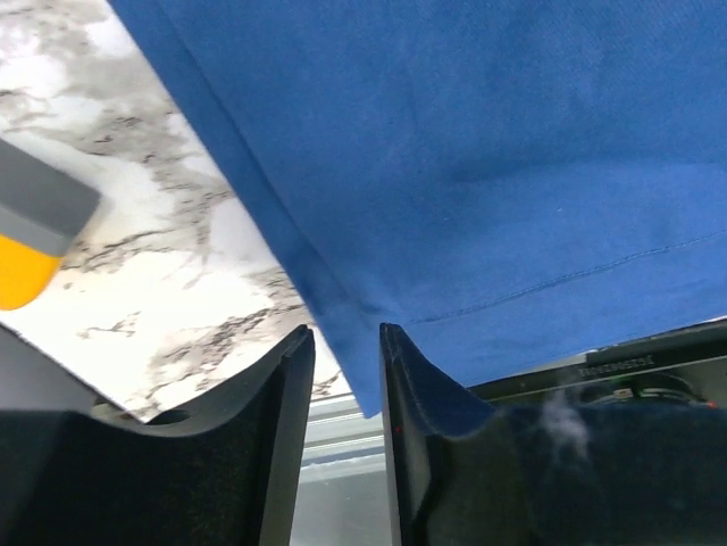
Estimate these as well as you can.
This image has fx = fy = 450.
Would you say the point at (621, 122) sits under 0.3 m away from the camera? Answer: Yes.
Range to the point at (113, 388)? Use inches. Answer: 8.3
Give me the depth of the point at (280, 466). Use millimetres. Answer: 87
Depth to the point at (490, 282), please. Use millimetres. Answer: 158
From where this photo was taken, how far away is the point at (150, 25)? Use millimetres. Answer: 102
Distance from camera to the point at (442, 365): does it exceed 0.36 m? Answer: No.
